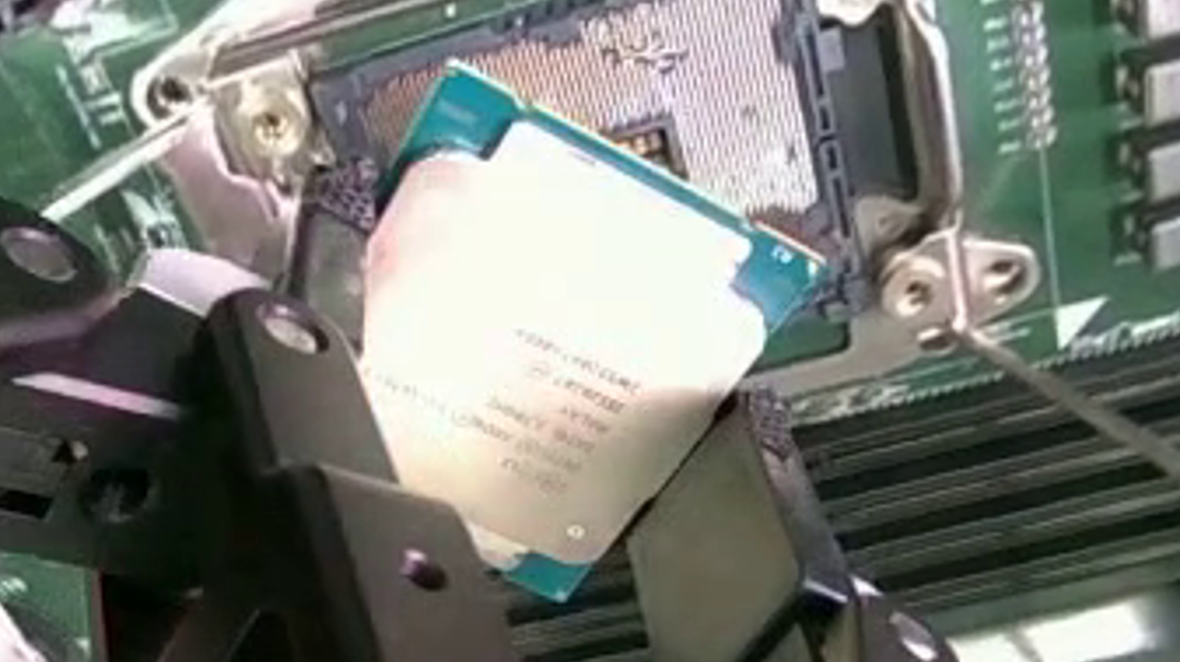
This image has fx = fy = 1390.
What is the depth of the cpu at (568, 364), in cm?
15.3
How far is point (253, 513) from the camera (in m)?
0.094
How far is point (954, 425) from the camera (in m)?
0.191
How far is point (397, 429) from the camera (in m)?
0.152
